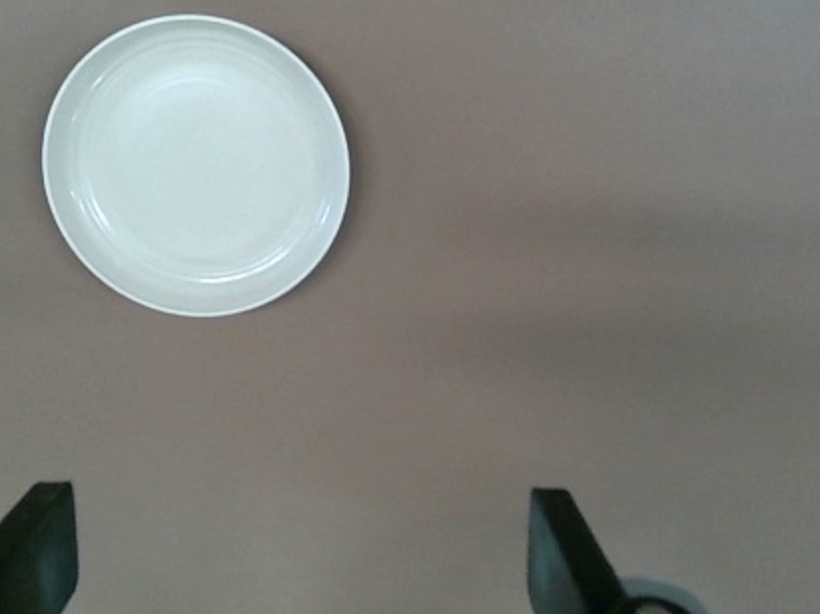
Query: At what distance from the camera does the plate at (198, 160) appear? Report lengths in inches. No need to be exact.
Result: 20 in
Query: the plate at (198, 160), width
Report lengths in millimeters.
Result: 199 mm
